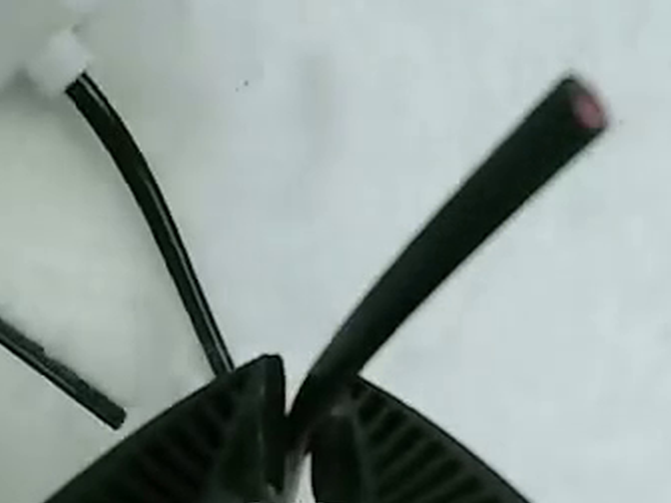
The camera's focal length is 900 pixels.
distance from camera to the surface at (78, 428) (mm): 197
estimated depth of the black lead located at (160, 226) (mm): 176
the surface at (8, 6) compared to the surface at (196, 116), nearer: surface at (8, 6)
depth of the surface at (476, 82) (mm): 173
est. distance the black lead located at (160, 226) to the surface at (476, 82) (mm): 67
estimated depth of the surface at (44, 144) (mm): 178
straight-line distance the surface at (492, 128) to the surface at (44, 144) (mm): 87
